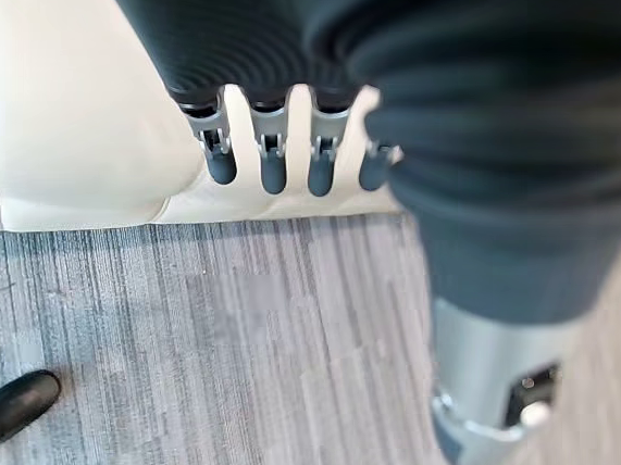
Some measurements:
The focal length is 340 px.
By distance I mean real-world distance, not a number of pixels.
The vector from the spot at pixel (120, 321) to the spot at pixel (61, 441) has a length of 19 cm.
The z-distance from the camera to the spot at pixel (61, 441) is 52 cm.
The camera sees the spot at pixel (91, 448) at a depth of 54 cm.
